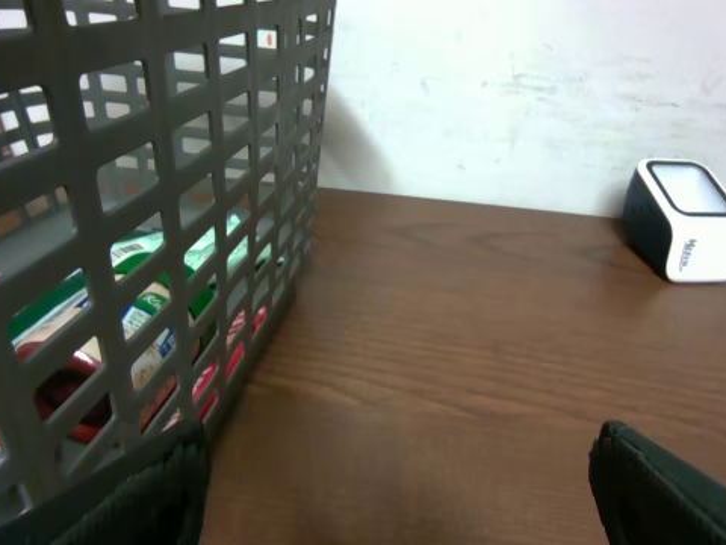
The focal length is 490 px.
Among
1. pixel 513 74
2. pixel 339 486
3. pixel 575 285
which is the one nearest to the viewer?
pixel 339 486

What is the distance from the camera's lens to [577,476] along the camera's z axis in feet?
0.913

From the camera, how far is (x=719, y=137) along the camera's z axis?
52.7cm

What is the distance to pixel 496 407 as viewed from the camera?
323mm

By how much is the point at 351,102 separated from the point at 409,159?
96 millimetres

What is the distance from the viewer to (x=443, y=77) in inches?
21.48

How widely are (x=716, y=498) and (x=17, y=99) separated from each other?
48.9 cm

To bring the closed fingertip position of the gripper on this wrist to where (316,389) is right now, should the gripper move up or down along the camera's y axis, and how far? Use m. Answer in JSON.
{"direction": "down", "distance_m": 0.045}

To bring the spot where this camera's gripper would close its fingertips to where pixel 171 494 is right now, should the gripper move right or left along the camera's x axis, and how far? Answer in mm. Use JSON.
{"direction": "left", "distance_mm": 38}

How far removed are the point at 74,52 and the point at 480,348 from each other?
0.321 metres

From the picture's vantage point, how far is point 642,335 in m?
0.393

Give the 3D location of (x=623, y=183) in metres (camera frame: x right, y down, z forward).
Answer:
(0.316, -0.107, 0.572)

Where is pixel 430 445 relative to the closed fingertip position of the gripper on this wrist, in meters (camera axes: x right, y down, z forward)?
(0.035, 0.071, 0.200)

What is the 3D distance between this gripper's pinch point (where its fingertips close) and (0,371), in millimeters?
88

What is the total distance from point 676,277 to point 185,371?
460mm

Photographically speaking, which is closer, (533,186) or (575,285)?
(575,285)

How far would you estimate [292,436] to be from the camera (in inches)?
11.75

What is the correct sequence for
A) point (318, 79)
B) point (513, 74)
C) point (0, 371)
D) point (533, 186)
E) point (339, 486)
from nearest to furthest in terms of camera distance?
1. point (0, 371)
2. point (339, 486)
3. point (318, 79)
4. point (513, 74)
5. point (533, 186)

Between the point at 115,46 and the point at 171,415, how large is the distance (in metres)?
0.144

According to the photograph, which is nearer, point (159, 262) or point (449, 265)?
point (159, 262)

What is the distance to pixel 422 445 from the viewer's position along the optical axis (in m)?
0.295

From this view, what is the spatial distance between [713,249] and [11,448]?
535 mm

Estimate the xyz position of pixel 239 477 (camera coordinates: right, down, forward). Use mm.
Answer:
(-67, 113, 274)

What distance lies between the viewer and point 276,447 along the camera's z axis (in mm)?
292

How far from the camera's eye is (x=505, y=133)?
56.5cm

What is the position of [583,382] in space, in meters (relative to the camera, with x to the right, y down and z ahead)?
(0.159, 0.079, 0.344)

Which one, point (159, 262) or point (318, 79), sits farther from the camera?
point (318, 79)
